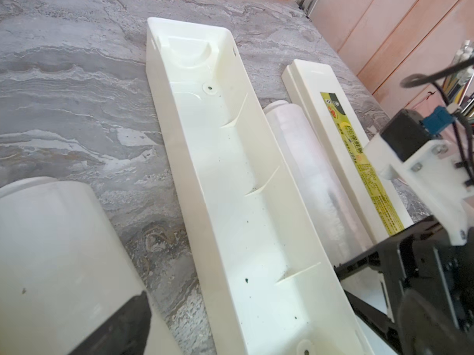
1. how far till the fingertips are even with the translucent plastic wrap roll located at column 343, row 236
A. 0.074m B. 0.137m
B
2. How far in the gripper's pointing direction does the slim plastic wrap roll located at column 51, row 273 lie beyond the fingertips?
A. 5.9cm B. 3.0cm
B
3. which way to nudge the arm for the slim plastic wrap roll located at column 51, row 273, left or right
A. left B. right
A
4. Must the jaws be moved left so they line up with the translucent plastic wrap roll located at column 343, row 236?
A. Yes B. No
B
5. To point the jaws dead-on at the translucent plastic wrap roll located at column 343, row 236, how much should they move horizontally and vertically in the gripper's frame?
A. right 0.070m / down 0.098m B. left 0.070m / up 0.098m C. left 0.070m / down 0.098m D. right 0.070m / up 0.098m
A
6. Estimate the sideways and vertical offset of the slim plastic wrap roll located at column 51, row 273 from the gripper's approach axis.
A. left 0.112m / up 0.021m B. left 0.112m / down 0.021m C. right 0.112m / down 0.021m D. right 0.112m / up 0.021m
B
